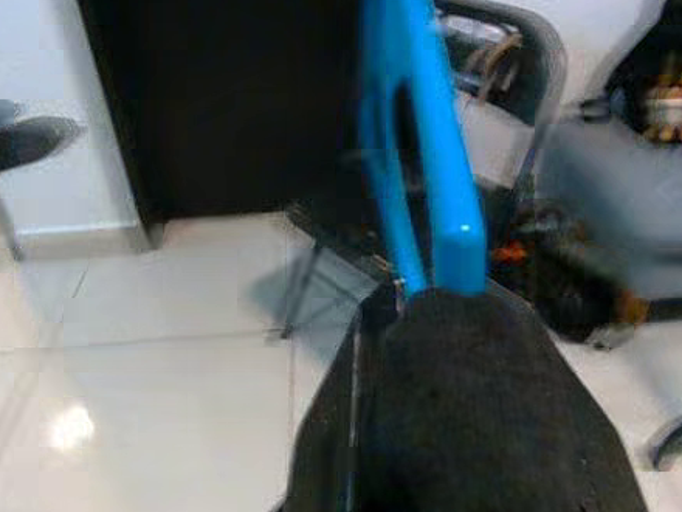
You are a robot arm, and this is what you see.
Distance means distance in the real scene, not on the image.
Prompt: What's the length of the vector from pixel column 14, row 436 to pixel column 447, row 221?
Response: about 1430mm

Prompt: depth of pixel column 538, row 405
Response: about 67mm

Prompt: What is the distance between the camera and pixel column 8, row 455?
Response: about 1266mm

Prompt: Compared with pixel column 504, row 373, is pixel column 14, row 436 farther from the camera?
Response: yep

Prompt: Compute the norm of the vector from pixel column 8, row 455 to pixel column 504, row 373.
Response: about 1408mm

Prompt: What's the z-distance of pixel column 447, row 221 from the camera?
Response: about 78mm

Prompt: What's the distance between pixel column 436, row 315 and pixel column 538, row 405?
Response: about 16mm

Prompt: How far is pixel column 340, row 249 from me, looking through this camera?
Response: about 1106mm

